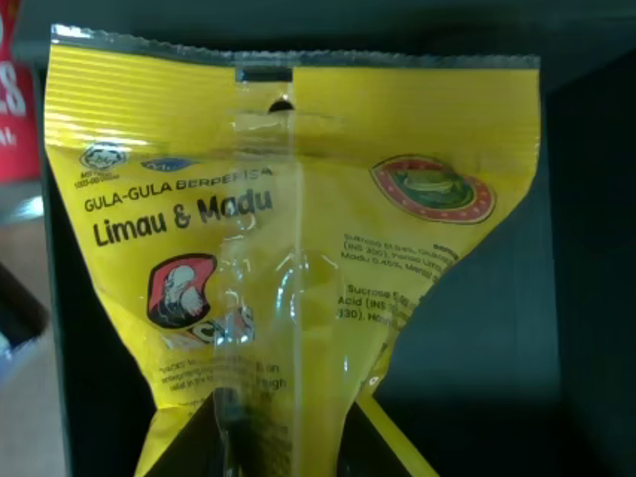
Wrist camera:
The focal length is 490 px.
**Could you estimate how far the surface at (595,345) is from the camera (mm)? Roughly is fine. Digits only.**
203

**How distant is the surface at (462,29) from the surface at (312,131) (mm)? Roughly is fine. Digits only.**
63

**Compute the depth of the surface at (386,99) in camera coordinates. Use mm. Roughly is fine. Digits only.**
114

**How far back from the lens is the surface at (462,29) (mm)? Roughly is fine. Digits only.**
143

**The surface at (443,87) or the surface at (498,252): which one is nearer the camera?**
surface at (443,87)

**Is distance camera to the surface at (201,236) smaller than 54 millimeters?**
nope

